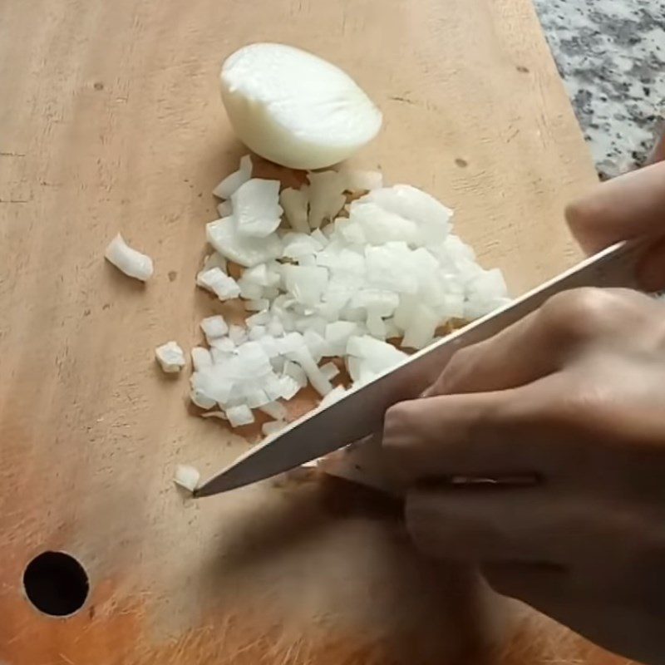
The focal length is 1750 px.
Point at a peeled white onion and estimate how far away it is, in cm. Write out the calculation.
Pixel: (295, 106)
Opposite edges: (222, 73), (370, 140)
Span in pixels = √((370 - 222)² + (140 - 73)²) = 162 px
Real span ≈ 6.7 cm
Distance = focal length × real span / span in pixels = 1750 × 6.7 / 162 = 72.4 cm
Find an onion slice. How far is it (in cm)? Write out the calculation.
Pixel: (129, 259)
Opposite edges: (108, 243), (151, 276)
Span in pixels = √((151 - 108)² + (276 - 243)²) = 54 px
Real span ≈ 2.1 cm
Distance = focal length × real span / span in pixels = 1750 × 2.1 / 54 = 68.1 cm
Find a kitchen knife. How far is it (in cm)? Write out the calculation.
Pixel: (407, 377)
Opposite edges: (194, 494), (640, 244)
Span in pixels = √((640 - 194)² + (494 - 244)²) = 511 px
Real span ≈ 18.7 cm
Distance = focal length × real span / span in pixels = 1750 × 18.7 / 511 = 64.0 cm
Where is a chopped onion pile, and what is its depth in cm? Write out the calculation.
Pixel: (326, 287)
Opposite edges: (194, 349), (450, 227)
Span in pixels = √((450 - 194)² + (349 - 227)²) = 284 px
Real span ≈ 11.5 cm
Distance = focal length × real span / span in pixels = 1750 × 11.5 / 284 = 70.9 cm
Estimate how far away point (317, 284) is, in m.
0.702
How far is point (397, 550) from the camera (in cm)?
65.8
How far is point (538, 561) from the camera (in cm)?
59.4
